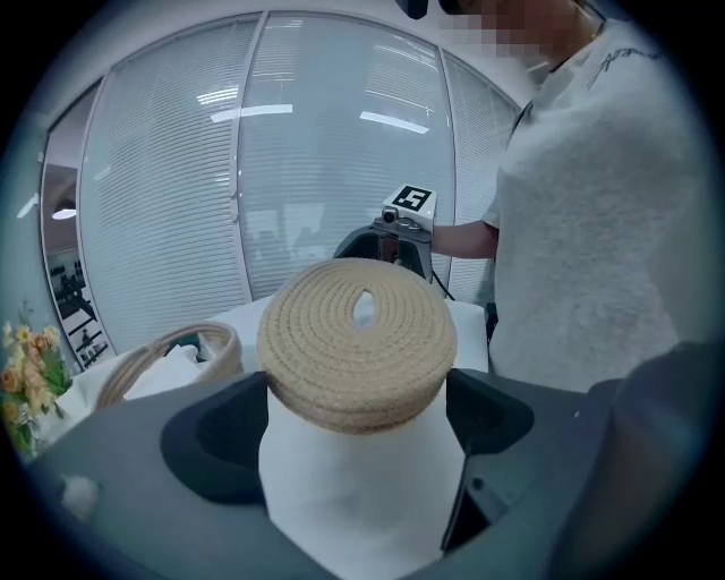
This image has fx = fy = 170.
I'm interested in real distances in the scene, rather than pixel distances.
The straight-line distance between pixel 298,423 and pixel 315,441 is 3.2 centimetres.
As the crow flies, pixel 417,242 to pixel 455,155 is 100.0 centimetres.
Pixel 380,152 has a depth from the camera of 65.4 centimetres.
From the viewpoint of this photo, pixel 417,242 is 25.2 centimetres away.
